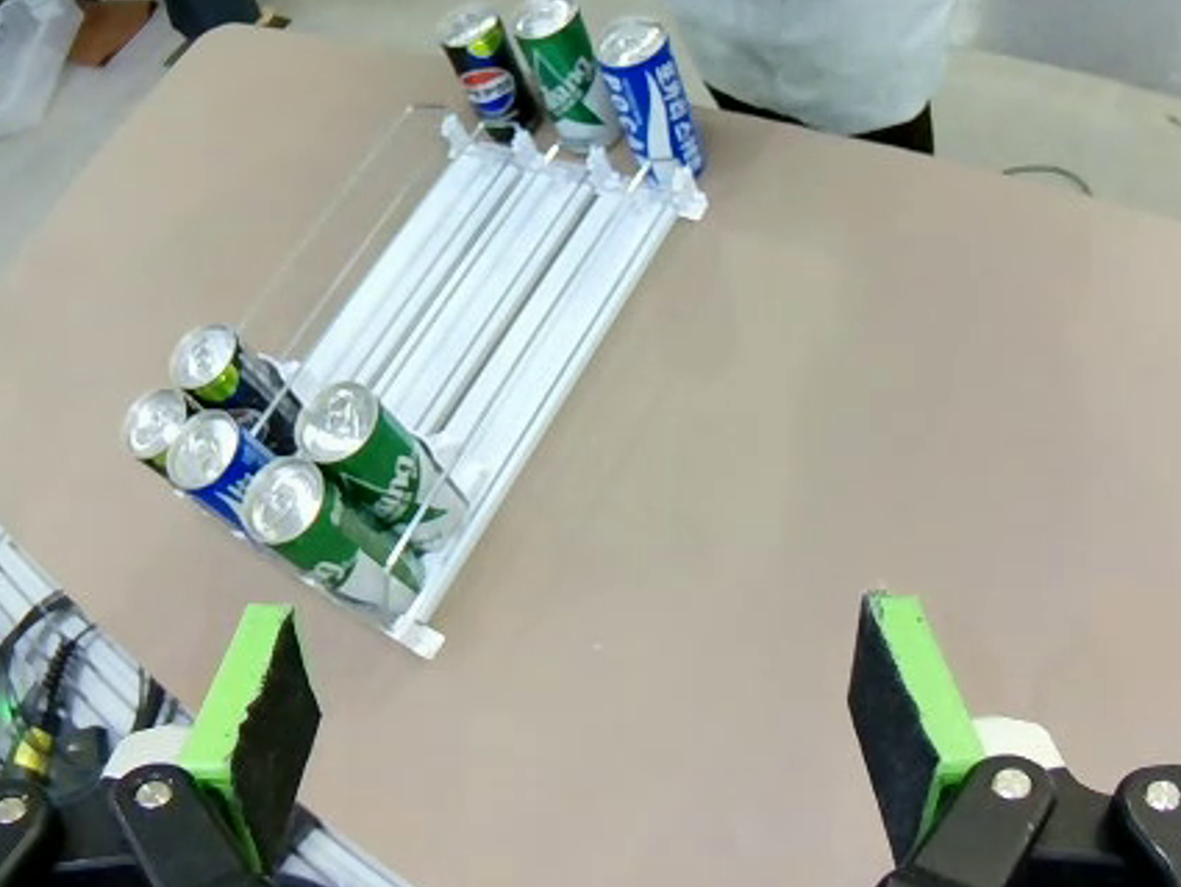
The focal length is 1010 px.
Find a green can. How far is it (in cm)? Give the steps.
Position in the image: (354, 437)
Opposite edges: (351, 500), (414, 437)
Apparent span = √((414 − 351)² + (500 − 437)²) = 89 px
Physical span ≈ 5.1 cm
Distance = focal length × physical span ÷ apparent span = 1010 × 5.1 ÷ 89 = 57.9 cm
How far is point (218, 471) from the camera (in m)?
0.549
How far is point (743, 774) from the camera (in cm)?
50.8
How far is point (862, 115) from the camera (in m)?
1.062
